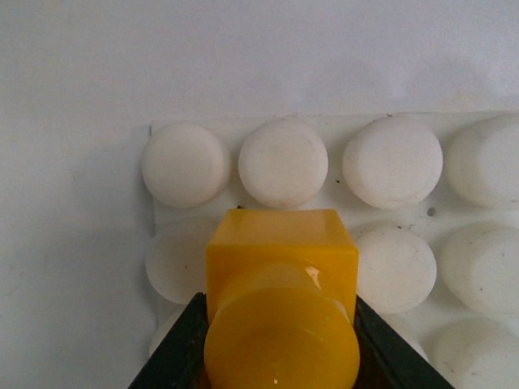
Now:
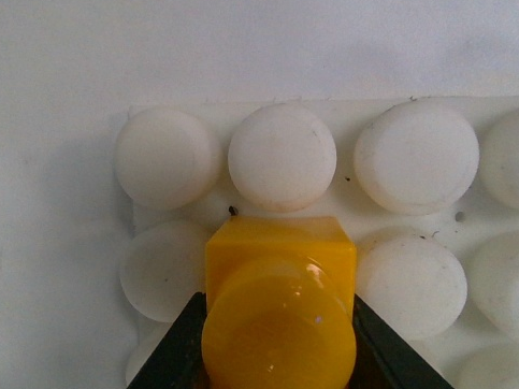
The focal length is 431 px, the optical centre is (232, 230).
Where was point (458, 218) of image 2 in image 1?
[430, 213]
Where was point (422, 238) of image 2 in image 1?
[399, 227]
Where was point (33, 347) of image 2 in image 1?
[60, 335]
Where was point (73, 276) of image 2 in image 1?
[98, 270]
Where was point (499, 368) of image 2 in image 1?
[465, 335]
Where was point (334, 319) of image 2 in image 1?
moved
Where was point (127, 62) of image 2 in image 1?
[148, 84]
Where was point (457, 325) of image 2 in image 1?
[429, 299]
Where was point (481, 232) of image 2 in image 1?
[448, 223]
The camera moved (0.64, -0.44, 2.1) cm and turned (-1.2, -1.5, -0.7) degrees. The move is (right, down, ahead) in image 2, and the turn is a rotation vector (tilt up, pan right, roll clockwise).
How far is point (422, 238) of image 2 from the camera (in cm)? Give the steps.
In image 1: (399, 227)
Lens distortion: small
Corrected for the turn = (399, 227) rotated by (1.2, 1.5, 0.7) degrees = (412, 220)
Parallax in y = 220 − 238 = -18 px
Pixels from centre = 220 − 230 = -10 px
Depth = (focal length × move down − pixels from centre × move ahead) ÷ parallax = (431 × (-0.44) − (-10) × 2.1) ÷ (-18) = (-189.64 − (-21)) ÷ (-18) = -168.64 ÷ (-18) = 9.4 cm
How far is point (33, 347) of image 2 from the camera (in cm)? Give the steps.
In image 1: (60, 335)
Lens distortion: small
Corrected for the turn = (60, 335) rotated by (1.2, 1.5, 0.7) degrees = (73, 322)
Parallax in x = 73 − 33 = 40 px
Pixels from centre = 73 − 232 = -159 px
Depth = (focal length × move right − pixels from centre × move ahead) ÷ parallax = (431 × 0.64 − (-159) × 2.1) ÷ 40 = (275.84 − (-333.9)) ÷ 40 = 609.74 ÷ 40 = 15.2 cm
